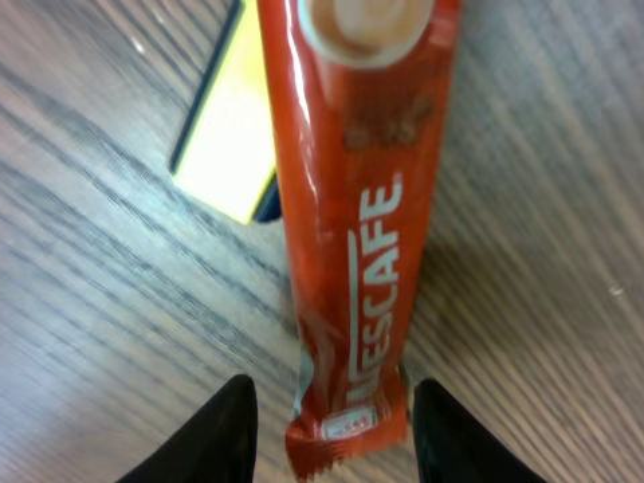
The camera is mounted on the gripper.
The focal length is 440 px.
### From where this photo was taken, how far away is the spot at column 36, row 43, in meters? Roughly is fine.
0.09

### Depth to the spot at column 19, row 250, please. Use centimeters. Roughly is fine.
11

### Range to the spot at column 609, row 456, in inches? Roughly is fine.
4

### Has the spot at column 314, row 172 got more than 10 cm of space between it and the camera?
nope

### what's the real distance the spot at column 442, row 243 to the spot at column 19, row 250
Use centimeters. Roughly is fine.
10

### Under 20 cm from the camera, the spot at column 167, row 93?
yep

